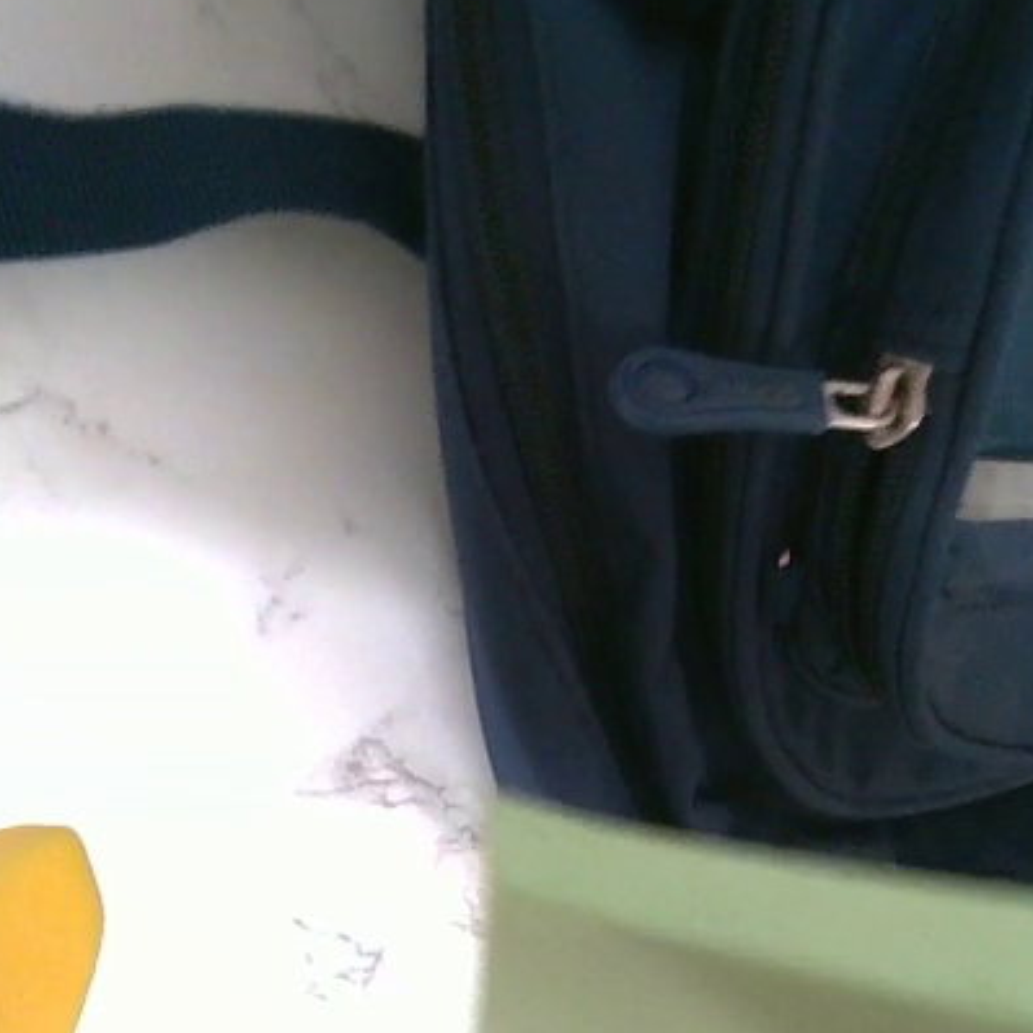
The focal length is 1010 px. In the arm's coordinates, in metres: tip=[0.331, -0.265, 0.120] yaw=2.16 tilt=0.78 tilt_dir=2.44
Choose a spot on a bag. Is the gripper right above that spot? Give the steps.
Bag: pixel (899, 332)
Where the gripper would land: (179, 611)
Gap right in the picture ≈ 0.075 m
Gap up in the picture ≈ 0.047 m
Picture right, in the arm's axes = (cos(yaw), sin(yaw)) = (cos(2.16), sin(2.16)) = (-0.556, 0.831)
Picture up, in the arm's axes = (-sin(yaw), cos(yaw)) = (-0.831, -0.556)
Move = gap right * picture right + gap up * picture up = 0.075 * (-0.556, 0.831) + 0.047 * (-0.831, -0.556) = (-0.081, 0.036) m
Goal = tip + move = (0.331, -0.265) + (-0.081, 0.036) = (0.250, -0.229) m
Length of the move = sqrt((-0.081)^2 + 0.036^2) = 0.089 m
Lined up (within 0.02 m)? 0.089 >= 0.02, so no
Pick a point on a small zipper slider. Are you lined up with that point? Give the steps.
Small zipper slider: pixel (669, 392)
Where the gripper would land: (179, 611)
Gap right in the picture ≈ 0.046 m
Gap up in the picture ≈ 0.039 m
Picture right, in the arm's axes = (cos(yaw), sin(yaw)) = (cos(2.16), sin(2.16)) = (-0.556, 0.831)
Picture up, in the arm's axes = (-sin(yaw), cos(yaw)) = (-0.831, -0.556)
Move = gap right * picture right + gap up * picture up = 0.046 * (-0.556, 0.831) + 0.039 * (-0.831, -0.556) = (-0.058, 0.017) m
Goal = tip + move = (0.331, -0.265) + (-0.058, 0.017) = (0.273, -0.248) m
Length of the move = sqrt((-0.058)^2 + 0.017^2) = 0.060 m
Lined up (within 0.02 m)? 0.060 >= 0.02, so no
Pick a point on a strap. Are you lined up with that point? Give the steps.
Strap: pixel (14, 185)
Where the gripper would land: (179, 611)
Gap right in the picture ≈ -0.017 m
Gap up in the picture ≈ 0.067 m
Picture right, in the arm's axes = (cos(yaw), sin(yaw)) = (cos(2.16), sin(2.16)) = (-0.556, 0.831)
Picture up, in the arm's axes = (-sin(yaw), cos(yaw)) = (-0.831, -0.556)
Move = gap right * picture right + gap up * picture up = -0.017 * (-0.556, 0.831) + 0.067 * (-0.831, -0.556) = (-0.046, -0.051) m
Goal = tip + move = (0.331, -0.265) + (-0.046, -0.051) = (0.285, -0.316) m
Length of the move = sqrt((-0.046)^2 + (-0.051)^2) = 0.069 m
Lined up (within 0.02 m)? 0.069 >= 0.02, so no
